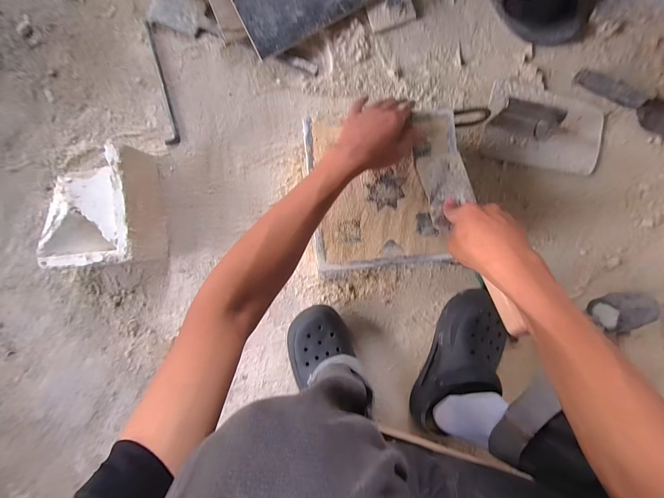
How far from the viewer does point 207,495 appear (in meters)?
0.136

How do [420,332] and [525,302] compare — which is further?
[420,332]

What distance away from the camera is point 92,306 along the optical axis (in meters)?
0.592

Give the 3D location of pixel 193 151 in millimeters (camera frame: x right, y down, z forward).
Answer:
(-268, -189, 576)

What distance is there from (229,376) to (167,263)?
1.325ft

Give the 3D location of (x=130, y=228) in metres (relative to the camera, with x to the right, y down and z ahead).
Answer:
(-0.333, -0.034, 0.492)

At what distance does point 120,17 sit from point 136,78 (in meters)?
0.120

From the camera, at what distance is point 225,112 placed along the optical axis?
57.3 centimetres

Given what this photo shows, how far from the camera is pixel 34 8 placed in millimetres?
582

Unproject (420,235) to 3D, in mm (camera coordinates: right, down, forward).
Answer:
(135, -21, 455)

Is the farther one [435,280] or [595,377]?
[435,280]

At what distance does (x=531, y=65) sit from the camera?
0.562 meters

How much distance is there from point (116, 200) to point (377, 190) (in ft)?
1.369

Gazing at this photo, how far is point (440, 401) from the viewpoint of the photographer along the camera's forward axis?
51.4cm

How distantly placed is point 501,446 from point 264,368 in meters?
0.408

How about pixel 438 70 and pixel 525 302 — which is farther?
pixel 438 70

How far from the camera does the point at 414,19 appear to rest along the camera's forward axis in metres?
0.570

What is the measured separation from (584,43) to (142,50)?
0.846 meters

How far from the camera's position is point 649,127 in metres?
0.582

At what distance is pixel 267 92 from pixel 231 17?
132 mm

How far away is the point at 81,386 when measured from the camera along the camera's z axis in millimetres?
587
